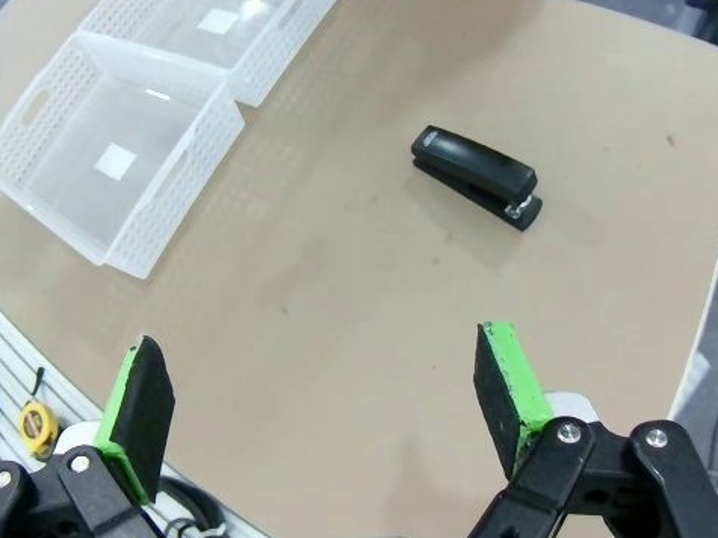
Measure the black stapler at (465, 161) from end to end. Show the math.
Real span: about 11.8 cm
Opposite edges: (420, 134), (540, 207)
Apparent span = sqrt((540 - 420)^2 + (207 - 134)^2) = 140 px
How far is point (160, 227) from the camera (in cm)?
49.4
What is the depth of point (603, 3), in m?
1.672
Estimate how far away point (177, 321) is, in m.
0.477
